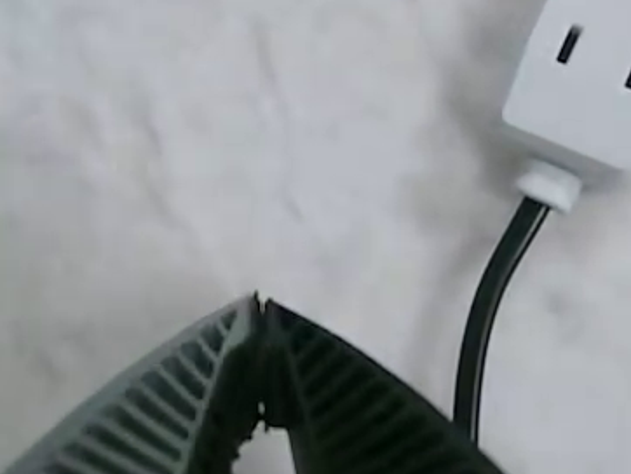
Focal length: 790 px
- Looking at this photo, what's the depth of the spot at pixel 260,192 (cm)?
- 15.6 centimetres.
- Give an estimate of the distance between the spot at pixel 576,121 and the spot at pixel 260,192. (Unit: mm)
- 61 millimetres.
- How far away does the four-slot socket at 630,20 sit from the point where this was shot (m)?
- 0.123 metres.
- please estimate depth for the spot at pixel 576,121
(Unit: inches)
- 4.9 inches.
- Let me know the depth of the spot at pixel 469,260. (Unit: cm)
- 14.5 centimetres.
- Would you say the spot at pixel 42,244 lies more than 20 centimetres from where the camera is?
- No.
